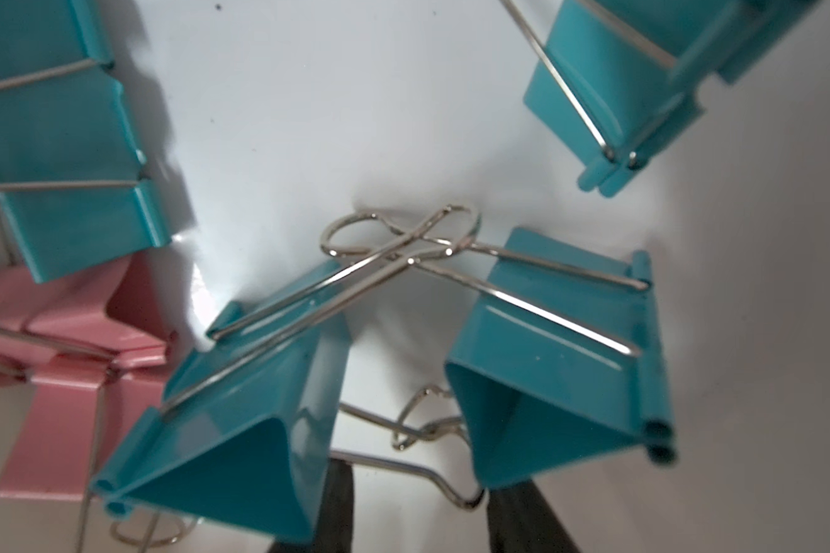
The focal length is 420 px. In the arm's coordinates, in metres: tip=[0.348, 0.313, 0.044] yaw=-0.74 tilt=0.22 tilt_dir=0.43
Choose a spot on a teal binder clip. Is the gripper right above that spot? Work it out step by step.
Teal binder clip: at (682, 4)
Going straight down, the gripper lands at: (408, 407)
Error right in the image ≈ 0.033 m
Error up in the image ≈ 0.088 m
Image right, in the arm's axes = (cos(yaw), sin(yaw)) = (cos(-0.74), sin(-0.74)) = (0.738, -0.674)
Image up, in the arm's axes = (-sin(yaw), cos(yaw)) = (0.674, 0.738)
Move = error right × image right + error up × image up = 0.033 × (0.738, -0.674) + 0.088 × (0.674, 0.738) = (0.084, 0.043) m
New position = tip + move = (0.348, 0.313) + (0.084, 0.043) = (0.432, 0.356) m
Length of the move = √(0.084² + 0.043²) = 0.094 m
Lined up (within 0.02 m)? 0.094 ≥ 0.02, so no
